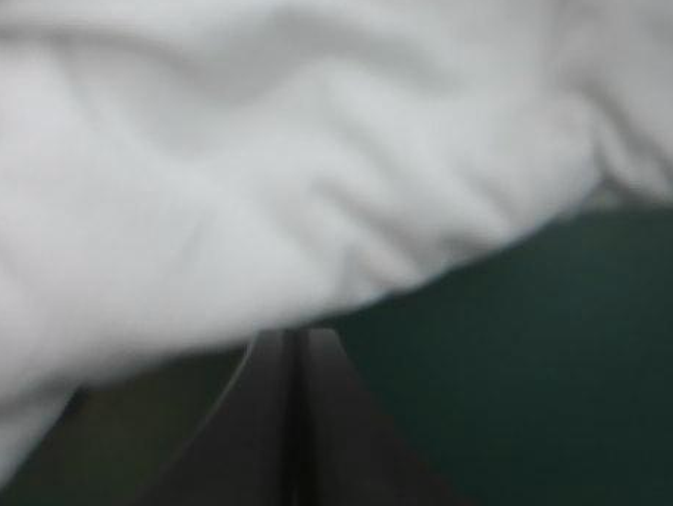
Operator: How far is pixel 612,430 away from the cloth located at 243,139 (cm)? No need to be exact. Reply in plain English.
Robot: A straight line from pixel 612,430 to the cloth located at 243,139 would be 13 centimeters long.
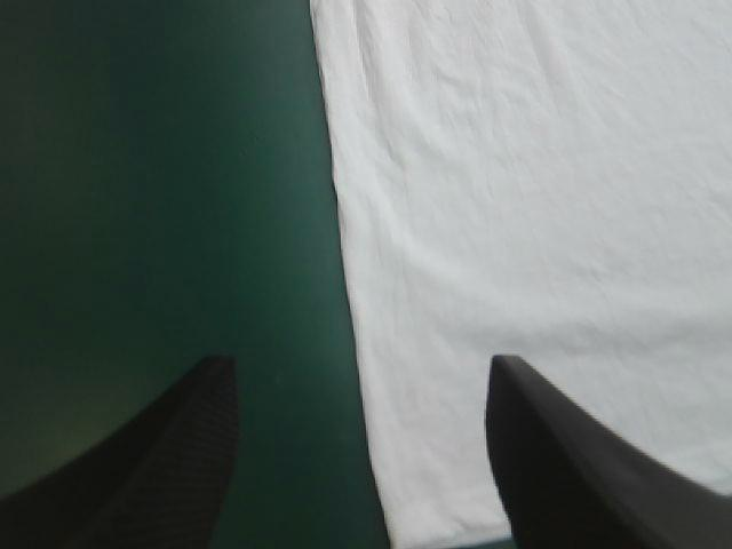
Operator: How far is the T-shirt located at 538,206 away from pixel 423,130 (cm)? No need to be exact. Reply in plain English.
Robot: A straight line from the T-shirt located at 538,206 to pixel 423,130 would be 9 centimeters long.
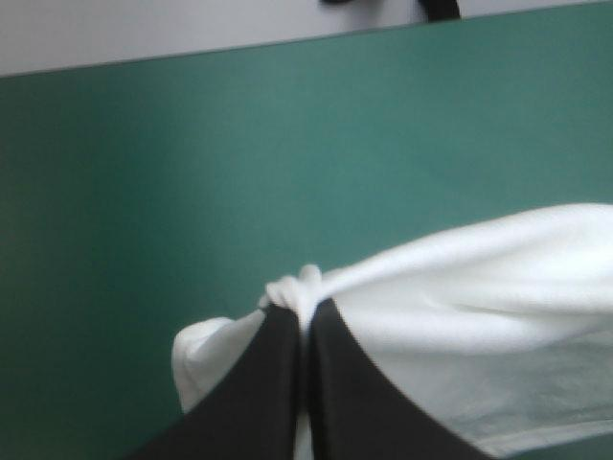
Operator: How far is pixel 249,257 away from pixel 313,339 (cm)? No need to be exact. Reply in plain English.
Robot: A straight line from pixel 249,257 to pixel 313,339 would be 37 centimeters long.
